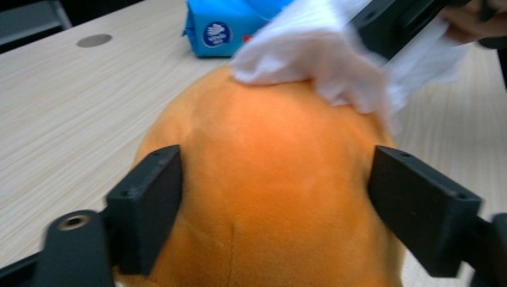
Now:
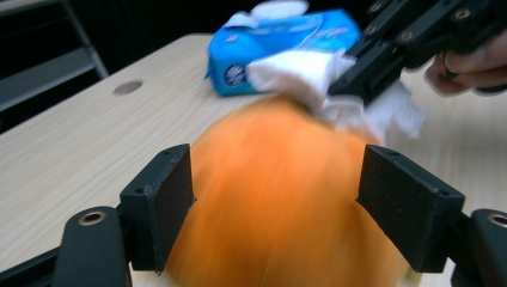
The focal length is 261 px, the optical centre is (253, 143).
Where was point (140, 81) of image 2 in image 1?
[110, 35]
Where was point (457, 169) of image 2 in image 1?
[437, 146]
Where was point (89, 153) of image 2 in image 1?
[43, 106]
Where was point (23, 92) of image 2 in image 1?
out of view
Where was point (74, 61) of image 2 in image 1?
[36, 13]
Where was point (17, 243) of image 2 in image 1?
out of view
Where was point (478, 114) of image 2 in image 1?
[460, 95]
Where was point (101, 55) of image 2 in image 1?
[68, 10]
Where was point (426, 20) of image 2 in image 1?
out of view
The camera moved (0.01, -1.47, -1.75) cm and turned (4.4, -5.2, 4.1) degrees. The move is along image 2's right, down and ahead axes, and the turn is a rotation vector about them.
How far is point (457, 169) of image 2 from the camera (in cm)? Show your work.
Match in image 1: (437, 146)
Lens distortion: small
Without the rotation = (437, 146) rotated by (-4.4, 5.2, -4.1) degrees = (476, 152)
Shift in x = 476 - 457 = 19 px
Pixels from centre = 476 - 253 = 223 px
Depth = (focal length * move right - pixels from centre * move ahead) / shift = (261 * 0.01 - 223 * (-1.75)) / 19 = (2.61 - (-390.25)) / 19 = 392.86 / 19 = 20.7 cm
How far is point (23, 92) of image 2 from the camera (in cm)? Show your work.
Match in image 1: out of view, so can't triangulate
Depth by eye: about 166.2 cm
